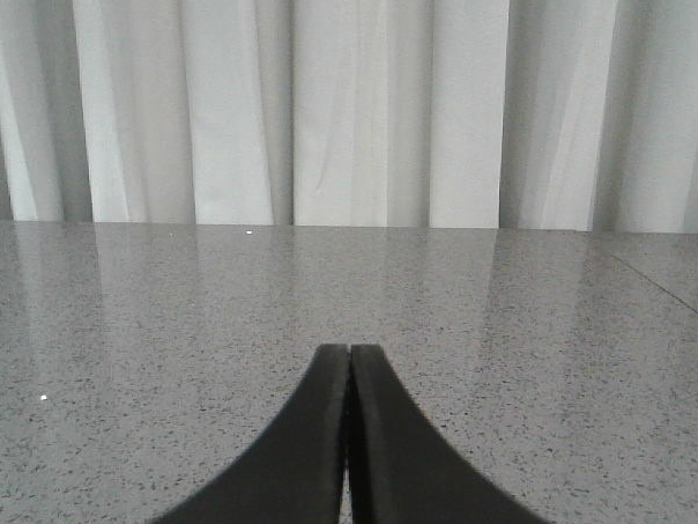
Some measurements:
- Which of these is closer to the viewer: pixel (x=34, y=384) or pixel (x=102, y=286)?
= pixel (x=34, y=384)
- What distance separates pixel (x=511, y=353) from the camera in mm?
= 433
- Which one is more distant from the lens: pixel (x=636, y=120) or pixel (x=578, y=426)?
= pixel (x=636, y=120)
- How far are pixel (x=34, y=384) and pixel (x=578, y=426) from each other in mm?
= 343
